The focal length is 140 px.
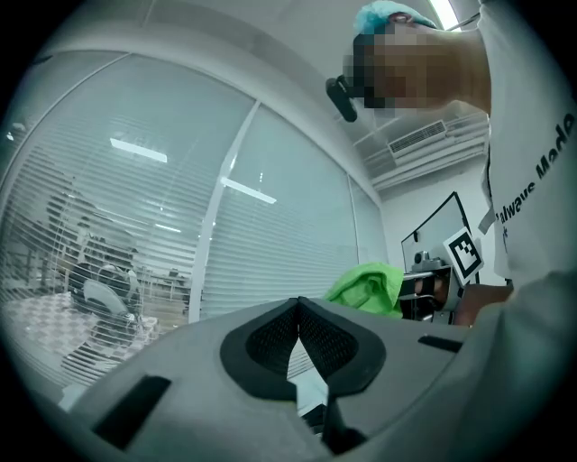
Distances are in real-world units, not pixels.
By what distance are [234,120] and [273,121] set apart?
32.0 cm

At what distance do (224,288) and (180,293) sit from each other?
14.3cm

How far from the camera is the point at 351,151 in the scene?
1.693m

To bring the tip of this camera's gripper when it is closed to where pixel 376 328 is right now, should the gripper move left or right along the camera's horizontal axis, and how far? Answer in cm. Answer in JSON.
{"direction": "right", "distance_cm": 3.4}

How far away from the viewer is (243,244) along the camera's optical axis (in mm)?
497

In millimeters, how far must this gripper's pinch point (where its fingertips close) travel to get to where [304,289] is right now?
573

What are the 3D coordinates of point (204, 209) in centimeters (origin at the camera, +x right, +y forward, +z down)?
(-30.8, 42.1, -7.4)

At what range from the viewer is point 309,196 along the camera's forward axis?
82.6 centimetres

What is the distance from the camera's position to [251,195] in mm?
565

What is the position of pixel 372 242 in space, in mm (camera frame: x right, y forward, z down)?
(896, 1405, 127)

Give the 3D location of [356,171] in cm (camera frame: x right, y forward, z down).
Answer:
(81.3, 157.7, -75.9)

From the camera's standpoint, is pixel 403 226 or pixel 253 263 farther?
pixel 403 226

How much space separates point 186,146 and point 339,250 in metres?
1.004

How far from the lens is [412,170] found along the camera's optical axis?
1523mm

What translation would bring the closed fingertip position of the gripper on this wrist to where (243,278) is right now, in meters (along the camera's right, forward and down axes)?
(-0.188, 0.358, 0.120)

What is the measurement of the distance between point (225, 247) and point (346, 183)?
123.6 centimetres

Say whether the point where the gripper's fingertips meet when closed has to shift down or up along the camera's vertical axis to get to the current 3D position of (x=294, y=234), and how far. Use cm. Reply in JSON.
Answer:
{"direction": "up", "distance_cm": 3.7}

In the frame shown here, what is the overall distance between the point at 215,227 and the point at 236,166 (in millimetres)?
294

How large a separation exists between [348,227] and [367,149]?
1859mm

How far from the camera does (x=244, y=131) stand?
591 millimetres

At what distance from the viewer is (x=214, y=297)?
1.266 ft

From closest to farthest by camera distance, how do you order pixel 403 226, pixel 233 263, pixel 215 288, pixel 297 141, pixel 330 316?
pixel 330 316 → pixel 215 288 → pixel 233 263 → pixel 297 141 → pixel 403 226

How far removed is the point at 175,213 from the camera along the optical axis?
0.357 meters

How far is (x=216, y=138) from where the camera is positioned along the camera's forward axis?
1.626 ft

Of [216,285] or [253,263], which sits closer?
[216,285]

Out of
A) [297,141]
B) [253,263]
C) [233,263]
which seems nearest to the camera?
[233,263]

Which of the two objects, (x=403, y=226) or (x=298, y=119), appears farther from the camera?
(x=403, y=226)
